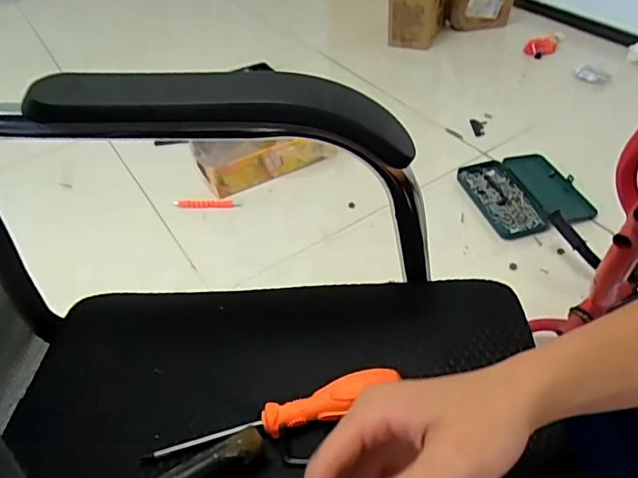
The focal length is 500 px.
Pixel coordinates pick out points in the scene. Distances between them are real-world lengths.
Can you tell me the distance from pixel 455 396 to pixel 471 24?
1.811 meters

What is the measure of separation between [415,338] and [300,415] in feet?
0.375

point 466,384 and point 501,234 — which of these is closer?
point 466,384

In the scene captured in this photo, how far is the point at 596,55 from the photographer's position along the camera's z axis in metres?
1.593

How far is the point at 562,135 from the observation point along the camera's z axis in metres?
1.426

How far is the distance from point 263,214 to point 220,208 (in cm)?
11.5

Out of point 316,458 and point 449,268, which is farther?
point 449,268

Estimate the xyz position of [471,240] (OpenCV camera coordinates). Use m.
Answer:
(0.342, 0.003, 1.124)

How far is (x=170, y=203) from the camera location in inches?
49.37

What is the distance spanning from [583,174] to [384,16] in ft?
4.194

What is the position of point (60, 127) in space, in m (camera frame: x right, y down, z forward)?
(-0.183, -0.079, 0.358)

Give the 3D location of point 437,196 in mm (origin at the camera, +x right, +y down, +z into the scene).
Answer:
(288, -104, 1218)

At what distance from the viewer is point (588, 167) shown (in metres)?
1.394

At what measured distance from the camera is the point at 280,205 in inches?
48.25

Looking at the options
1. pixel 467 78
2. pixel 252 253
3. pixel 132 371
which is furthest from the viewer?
pixel 467 78

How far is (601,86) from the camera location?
1.516 metres

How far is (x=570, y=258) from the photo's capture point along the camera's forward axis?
1.046 meters

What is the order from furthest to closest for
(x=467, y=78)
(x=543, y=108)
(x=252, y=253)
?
1. (x=467, y=78)
2. (x=543, y=108)
3. (x=252, y=253)

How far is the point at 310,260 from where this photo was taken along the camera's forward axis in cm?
114.0

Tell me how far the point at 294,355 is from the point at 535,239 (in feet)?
2.746

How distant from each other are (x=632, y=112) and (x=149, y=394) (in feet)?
5.006

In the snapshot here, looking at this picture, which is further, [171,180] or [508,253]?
[171,180]

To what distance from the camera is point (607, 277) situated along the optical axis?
2.311ft
